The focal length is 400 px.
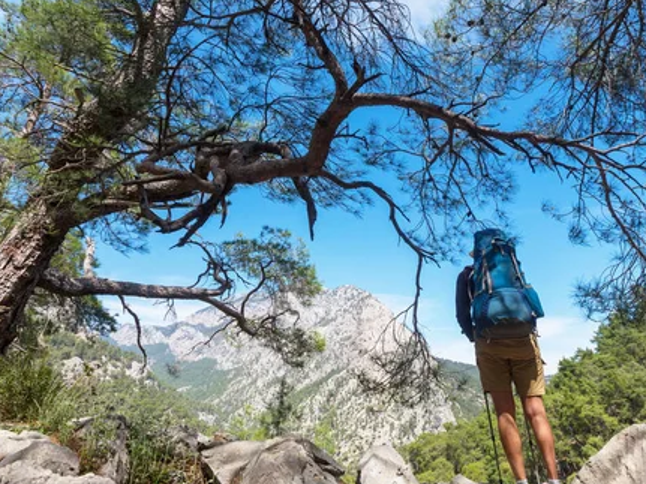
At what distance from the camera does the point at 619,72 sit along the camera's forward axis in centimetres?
268

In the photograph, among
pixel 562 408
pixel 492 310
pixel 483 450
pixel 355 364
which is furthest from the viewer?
pixel 483 450

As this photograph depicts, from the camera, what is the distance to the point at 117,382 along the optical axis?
3.50 m

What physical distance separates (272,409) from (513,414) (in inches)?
177

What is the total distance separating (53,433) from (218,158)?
7.05ft

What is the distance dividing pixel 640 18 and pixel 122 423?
4.16 meters

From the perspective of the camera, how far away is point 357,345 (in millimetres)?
3845

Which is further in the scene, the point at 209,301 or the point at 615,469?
the point at 209,301

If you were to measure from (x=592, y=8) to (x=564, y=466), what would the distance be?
3210 cm

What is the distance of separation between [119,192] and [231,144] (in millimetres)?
977

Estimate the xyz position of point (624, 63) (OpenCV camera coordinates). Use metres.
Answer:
(2.15, -1.27, 2.62)

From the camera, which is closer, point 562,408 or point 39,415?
point 39,415

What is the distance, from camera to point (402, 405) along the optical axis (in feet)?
11.4

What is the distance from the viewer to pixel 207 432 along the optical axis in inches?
142

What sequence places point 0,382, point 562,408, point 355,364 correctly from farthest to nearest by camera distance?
point 562,408
point 355,364
point 0,382

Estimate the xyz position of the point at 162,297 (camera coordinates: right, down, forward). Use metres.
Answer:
(-1.95, 0.69, 5.28)

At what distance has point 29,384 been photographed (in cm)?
286

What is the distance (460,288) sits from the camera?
2.78 meters

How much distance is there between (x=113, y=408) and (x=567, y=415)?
3141 cm

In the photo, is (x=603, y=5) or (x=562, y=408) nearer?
(x=603, y=5)

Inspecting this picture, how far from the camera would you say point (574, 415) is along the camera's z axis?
25.7m

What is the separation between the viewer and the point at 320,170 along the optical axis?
132 inches

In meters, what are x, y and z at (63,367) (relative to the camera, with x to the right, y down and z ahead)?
(-2.09, 1.03, 3.59)
